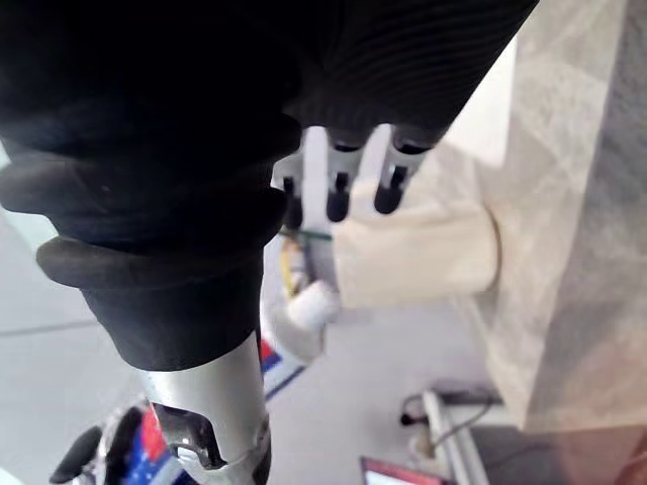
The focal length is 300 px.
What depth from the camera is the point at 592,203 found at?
0.155 metres

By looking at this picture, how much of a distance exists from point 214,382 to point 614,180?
0.199 metres

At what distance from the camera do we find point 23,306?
2.905ft

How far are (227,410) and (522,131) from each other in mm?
172

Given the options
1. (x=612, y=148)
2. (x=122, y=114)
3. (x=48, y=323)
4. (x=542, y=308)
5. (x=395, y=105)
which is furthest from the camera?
(x=48, y=323)

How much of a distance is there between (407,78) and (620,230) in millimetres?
174

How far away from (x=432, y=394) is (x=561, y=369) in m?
0.759

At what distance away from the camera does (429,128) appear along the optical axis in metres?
0.085

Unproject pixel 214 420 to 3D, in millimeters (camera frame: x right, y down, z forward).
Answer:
(-29, 47, 86)

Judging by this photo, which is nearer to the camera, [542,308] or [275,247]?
[542,308]

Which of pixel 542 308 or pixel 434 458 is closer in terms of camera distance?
pixel 542 308

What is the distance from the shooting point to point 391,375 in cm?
93.3

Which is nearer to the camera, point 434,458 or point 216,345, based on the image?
point 216,345

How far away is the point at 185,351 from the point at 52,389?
1.306m

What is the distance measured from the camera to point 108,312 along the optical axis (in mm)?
62

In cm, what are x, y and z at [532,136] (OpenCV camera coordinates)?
(10.4, -5.6, 14.5)

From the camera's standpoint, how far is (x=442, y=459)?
0.826 meters

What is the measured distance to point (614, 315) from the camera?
18.9 centimetres

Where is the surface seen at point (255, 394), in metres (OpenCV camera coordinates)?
(-0.018, 0.043, 0.094)

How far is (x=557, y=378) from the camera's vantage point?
21.9 centimetres

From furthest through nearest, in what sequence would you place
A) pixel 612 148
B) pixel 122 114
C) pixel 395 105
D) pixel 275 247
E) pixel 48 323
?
pixel 48 323
pixel 275 247
pixel 612 148
pixel 395 105
pixel 122 114

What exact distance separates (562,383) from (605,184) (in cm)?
15.4

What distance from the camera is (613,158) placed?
14.2 cm
